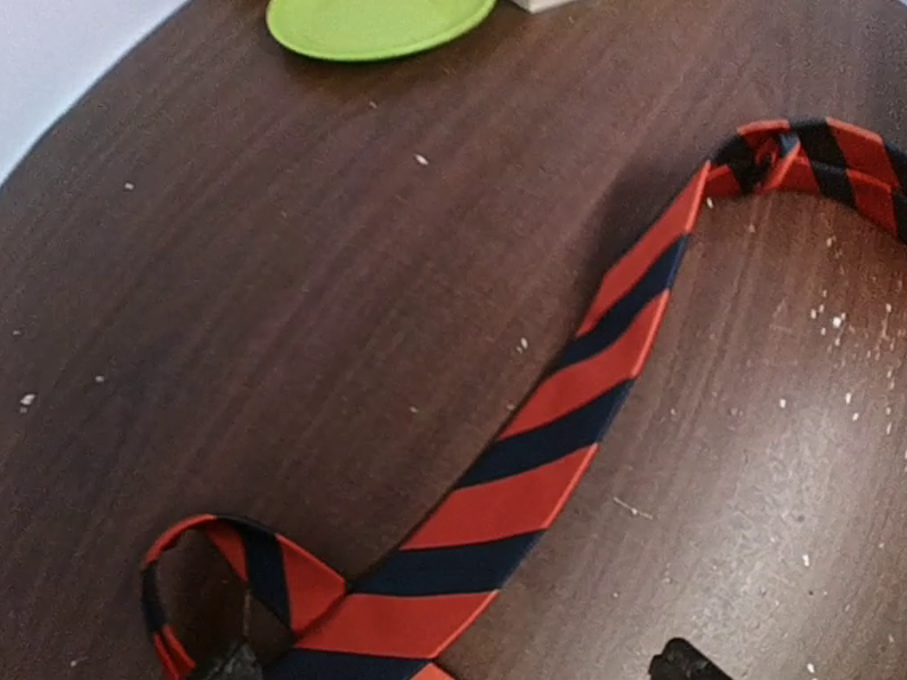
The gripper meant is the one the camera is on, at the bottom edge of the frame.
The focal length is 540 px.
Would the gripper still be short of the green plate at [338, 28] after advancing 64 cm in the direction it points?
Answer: no
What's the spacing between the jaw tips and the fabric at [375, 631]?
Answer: 10.5 cm
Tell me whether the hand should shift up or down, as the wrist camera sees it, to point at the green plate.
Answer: up
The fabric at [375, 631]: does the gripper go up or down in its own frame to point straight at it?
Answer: down
